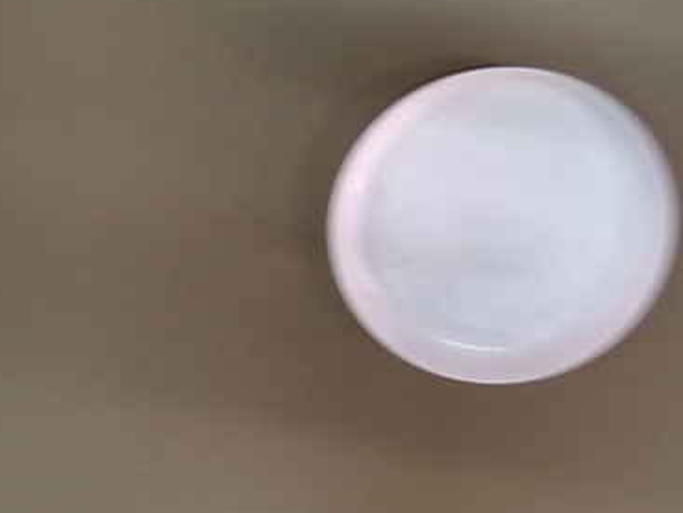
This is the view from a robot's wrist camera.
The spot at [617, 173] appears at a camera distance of 0.385 m.
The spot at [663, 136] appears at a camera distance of 0.377 m.
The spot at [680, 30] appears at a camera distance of 0.357 m.
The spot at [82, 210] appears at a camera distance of 0.442 m.
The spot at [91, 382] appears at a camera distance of 0.490 m.
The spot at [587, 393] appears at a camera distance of 0.441 m.
